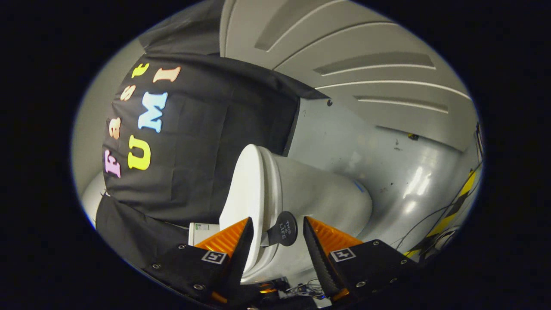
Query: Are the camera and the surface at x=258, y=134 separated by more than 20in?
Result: Yep
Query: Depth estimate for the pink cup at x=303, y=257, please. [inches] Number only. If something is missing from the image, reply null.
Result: null
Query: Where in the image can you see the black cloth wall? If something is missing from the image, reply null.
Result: x=207, y=150
